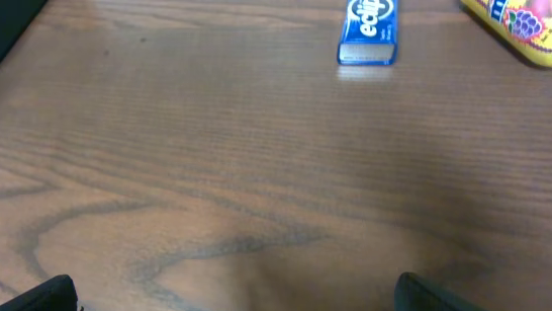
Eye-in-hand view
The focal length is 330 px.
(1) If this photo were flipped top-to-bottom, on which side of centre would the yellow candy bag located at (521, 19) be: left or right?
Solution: right
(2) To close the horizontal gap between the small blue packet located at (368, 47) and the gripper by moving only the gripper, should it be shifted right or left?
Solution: right
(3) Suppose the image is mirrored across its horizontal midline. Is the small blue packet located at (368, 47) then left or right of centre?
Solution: right
